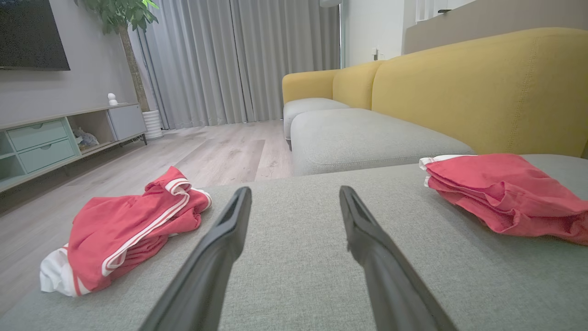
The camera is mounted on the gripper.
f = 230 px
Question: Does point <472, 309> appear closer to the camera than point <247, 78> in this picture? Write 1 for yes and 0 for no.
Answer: 1

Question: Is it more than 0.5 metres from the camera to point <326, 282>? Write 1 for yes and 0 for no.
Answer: 0

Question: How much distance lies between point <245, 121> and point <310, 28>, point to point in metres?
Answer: 1.72 metres.

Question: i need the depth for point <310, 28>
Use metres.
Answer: 3.31 metres.

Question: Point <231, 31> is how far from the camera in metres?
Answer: 3.26 metres.

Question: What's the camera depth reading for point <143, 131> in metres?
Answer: 2.62 metres.

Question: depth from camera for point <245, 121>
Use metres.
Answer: 3.72 metres.

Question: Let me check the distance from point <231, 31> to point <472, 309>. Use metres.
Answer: 3.94 metres.

